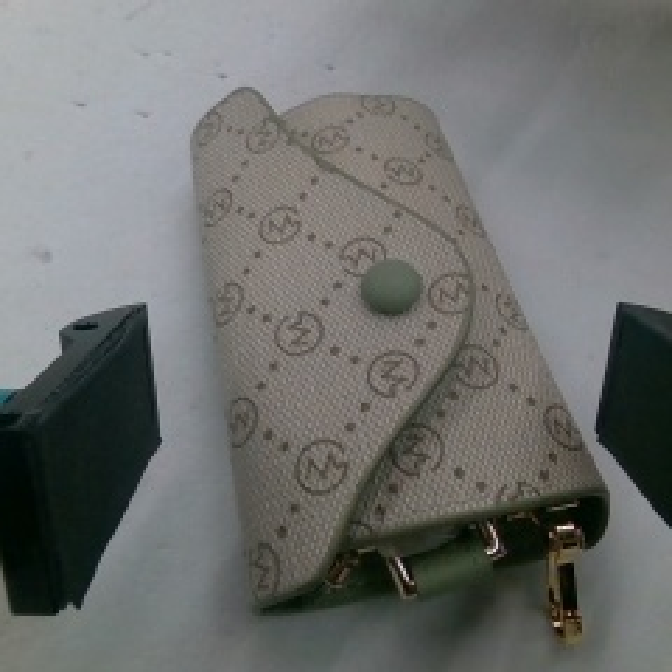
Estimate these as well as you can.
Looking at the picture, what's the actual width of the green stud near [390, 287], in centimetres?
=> 1.0 centimetres
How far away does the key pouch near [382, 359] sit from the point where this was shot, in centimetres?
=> 10.0 centimetres
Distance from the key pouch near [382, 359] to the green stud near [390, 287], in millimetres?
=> 13 millimetres
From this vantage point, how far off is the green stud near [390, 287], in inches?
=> 4.1 inches
